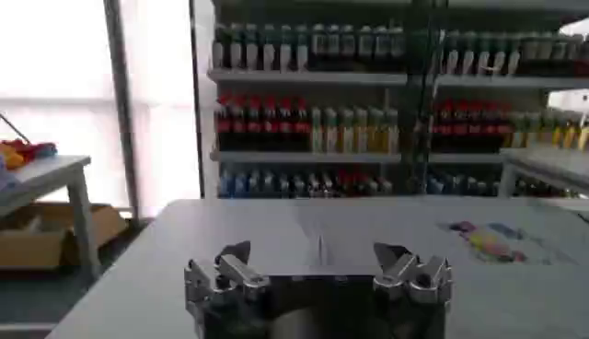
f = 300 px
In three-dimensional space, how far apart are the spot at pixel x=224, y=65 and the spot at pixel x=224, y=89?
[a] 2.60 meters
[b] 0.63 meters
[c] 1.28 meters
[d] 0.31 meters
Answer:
d
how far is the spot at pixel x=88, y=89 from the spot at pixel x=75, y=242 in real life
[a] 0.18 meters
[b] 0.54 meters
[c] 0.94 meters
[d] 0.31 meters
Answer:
c
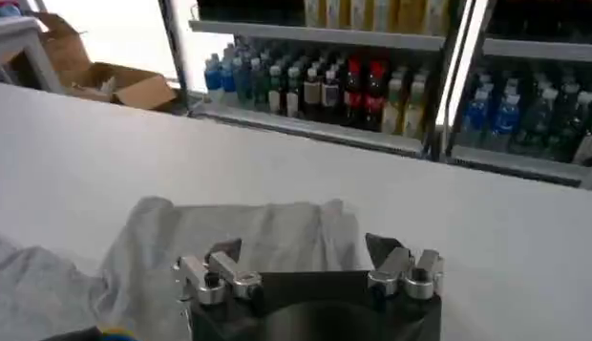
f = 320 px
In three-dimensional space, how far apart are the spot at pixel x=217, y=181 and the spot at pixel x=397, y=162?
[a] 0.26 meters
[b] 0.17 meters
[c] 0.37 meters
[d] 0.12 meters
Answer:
b
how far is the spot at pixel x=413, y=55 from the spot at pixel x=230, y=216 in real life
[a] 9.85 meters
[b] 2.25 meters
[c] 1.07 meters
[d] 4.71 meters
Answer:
c
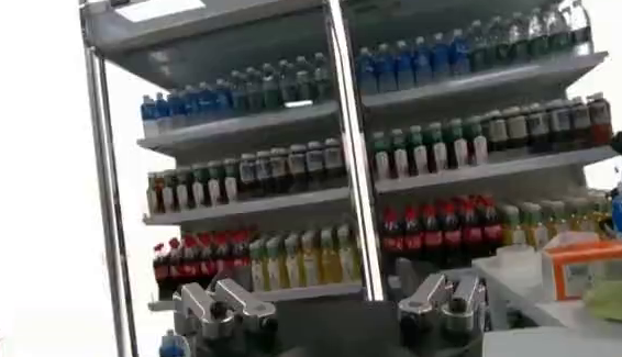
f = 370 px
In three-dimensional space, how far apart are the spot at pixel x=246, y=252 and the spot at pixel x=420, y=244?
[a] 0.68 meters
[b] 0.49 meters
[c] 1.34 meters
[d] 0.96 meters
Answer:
a
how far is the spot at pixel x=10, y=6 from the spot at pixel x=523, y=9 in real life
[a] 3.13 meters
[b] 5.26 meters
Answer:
a
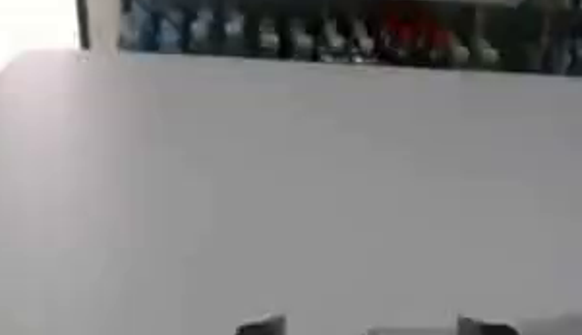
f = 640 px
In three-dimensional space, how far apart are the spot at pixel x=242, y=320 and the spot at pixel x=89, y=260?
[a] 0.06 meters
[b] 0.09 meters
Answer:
b
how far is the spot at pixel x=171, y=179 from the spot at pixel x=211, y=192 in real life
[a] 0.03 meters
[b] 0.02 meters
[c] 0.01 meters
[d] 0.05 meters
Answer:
a
